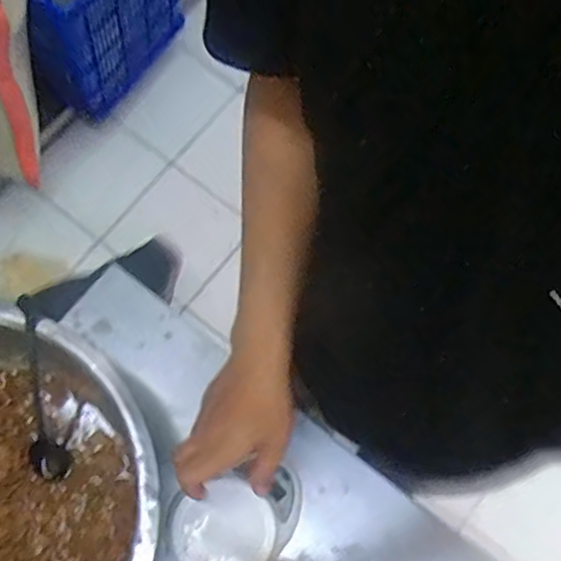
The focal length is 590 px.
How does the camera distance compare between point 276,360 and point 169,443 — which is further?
point 169,443

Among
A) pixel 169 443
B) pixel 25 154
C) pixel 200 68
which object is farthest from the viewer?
pixel 200 68

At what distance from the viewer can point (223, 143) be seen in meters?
1.81

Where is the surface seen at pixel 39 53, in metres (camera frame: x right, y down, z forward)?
(-0.537, -0.484, 1.417)

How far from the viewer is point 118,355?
66.2cm

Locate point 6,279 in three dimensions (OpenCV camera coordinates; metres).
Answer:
(-0.686, 0.010, 1.486)

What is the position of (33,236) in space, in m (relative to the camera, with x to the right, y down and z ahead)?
(-0.628, -0.097, 1.530)

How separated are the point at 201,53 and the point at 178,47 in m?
0.07

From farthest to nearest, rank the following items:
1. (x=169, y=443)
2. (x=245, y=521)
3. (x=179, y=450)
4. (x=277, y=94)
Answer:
(x=169, y=443), (x=245, y=521), (x=179, y=450), (x=277, y=94)

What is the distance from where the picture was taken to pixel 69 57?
1448 mm

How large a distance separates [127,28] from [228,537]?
51.48 inches

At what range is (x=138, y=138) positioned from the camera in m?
1.67

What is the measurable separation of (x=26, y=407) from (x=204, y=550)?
0.24m

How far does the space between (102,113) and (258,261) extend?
4.167 feet

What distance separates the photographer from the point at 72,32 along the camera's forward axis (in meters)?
1.39

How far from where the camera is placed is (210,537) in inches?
22.43

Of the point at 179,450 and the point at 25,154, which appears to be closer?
the point at 179,450

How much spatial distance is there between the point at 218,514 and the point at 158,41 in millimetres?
1377

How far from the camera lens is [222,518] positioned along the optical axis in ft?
1.90

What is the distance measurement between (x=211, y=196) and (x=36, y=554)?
135.0 centimetres

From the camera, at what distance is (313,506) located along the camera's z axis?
0.62m

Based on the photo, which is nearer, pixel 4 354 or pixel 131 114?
pixel 4 354

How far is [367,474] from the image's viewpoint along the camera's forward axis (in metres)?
0.63
